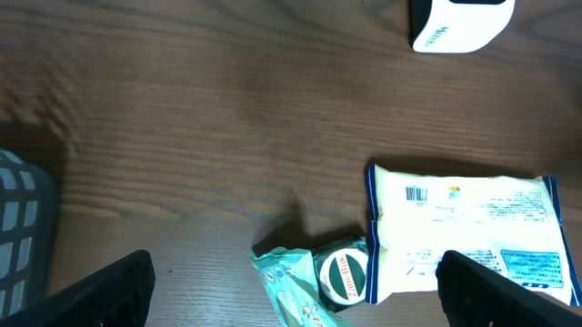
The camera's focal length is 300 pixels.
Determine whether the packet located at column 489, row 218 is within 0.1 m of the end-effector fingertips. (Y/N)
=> N
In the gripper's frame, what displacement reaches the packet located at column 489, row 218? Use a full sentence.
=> In the gripper frame, the offset from the fingertips to the packet located at column 489, row 218 is 0.202 m to the right, 0.111 m down and 0.176 m forward.
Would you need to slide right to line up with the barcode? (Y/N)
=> Y
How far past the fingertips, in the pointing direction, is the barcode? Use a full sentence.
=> The barcode lies ahead of the gripper tips, along the gripper axis, by 0.168 m.
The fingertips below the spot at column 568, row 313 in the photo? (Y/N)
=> N.
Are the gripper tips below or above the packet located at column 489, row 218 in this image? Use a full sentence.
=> In the image, the gripper tips are below the packet located at column 489, row 218.
